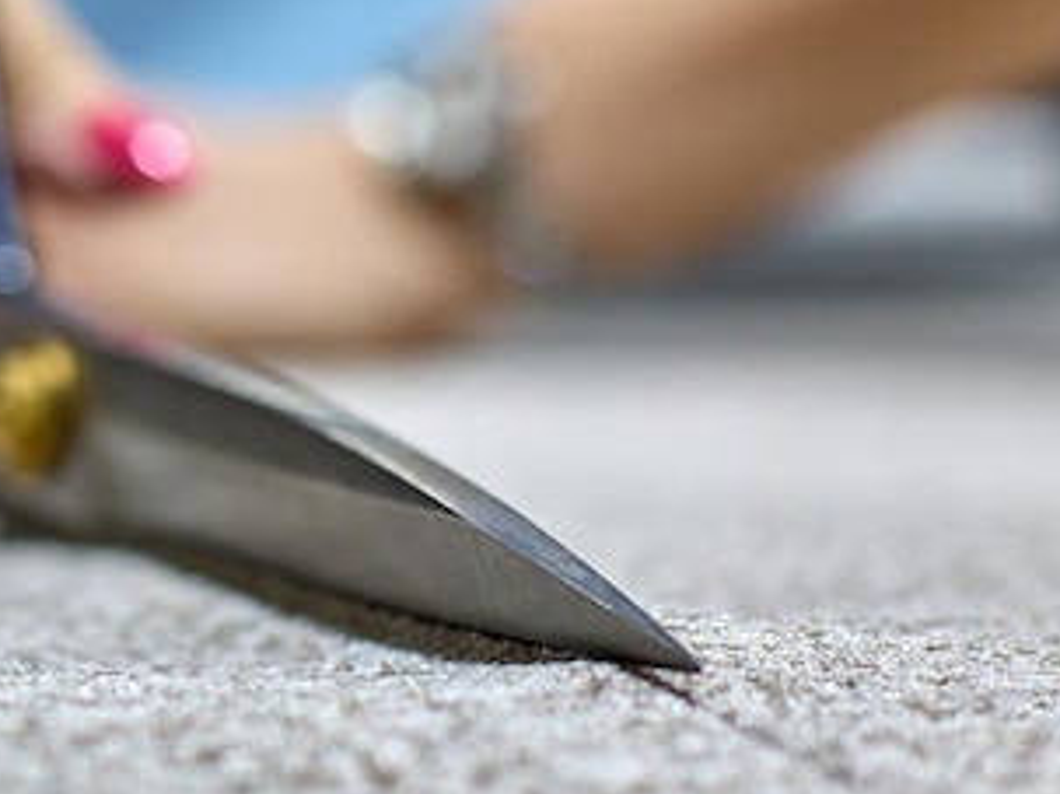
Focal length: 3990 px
Ignore everything else; how wide is the wristwatch @ (463, 145)? Answer in centimeters.
A grasp on the wristwatch @ (463, 145) requires a jaw opening of about 3.9cm.

How far is the gold screw on scissors @ (33, 407) from me, looking through this camera? Answer in centimeters.
From the lens, the gold screw on scissors @ (33, 407) is about 56.8cm away.

Measure the straight-line distance from the gold screw on scissors @ (33, 407) to the wristwatch @ (463, 145). Answer in centimeters.
The Euclidean distance from the gold screw on scissors @ (33, 407) to the wristwatch @ (463, 145) measures 28.6cm.

Tell me how far into the scene the scissors @ (155, 397) sits, measured from the camera. Answer in centimeters.
The z-distance from the camera to the scissors @ (155, 397) is 53.7cm.

